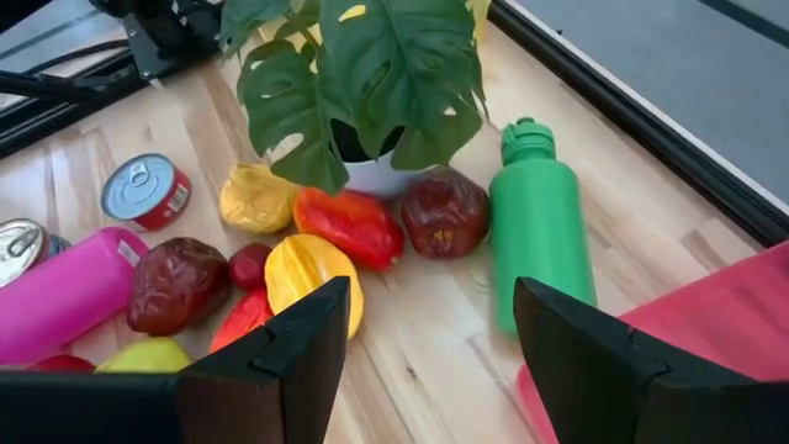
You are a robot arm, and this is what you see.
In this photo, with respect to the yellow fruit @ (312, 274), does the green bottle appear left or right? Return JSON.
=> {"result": "right"}
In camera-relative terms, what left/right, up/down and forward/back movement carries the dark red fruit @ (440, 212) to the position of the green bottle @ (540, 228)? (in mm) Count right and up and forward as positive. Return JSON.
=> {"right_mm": 73, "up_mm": -13, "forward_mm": -20}
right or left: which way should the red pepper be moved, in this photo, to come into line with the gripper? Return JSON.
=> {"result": "right"}
